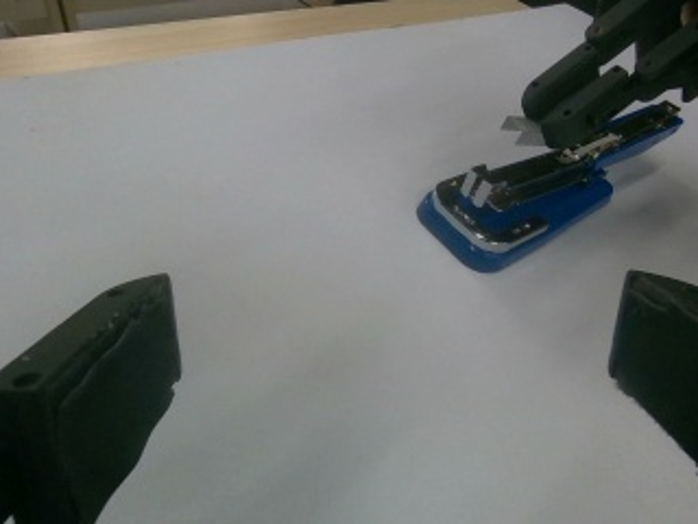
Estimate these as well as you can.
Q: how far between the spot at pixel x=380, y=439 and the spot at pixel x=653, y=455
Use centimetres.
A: ~11.2 cm.
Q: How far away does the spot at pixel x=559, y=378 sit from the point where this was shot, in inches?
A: ~8.1 in.
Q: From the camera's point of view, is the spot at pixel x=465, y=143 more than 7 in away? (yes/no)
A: Yes.
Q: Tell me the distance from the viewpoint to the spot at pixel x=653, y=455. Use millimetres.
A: ~188 mm.
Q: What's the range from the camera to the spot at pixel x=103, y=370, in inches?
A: ~2.6 in.
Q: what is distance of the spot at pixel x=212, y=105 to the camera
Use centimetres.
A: ~30.1 cm.
